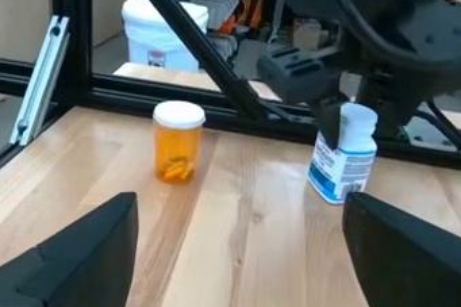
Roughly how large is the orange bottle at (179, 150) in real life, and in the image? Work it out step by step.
Actual size ≈ 7.6 cm
Edge pixels: (179, 100), (179, 183)
Size in pixels = 183 - 100 = 83 px
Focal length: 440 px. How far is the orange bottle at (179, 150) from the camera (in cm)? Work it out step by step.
Distance = focal length * actual size / size in pixels = 440 * 7.6 / 83 = 40.3 cm
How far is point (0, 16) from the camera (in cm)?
225.9
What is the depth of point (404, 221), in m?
0.085
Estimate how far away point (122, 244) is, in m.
0.089
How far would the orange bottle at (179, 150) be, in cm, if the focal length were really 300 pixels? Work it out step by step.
Distance = focal length * actual size / size in pixels = 300 * 7.6 / 83 = 27.5 cm
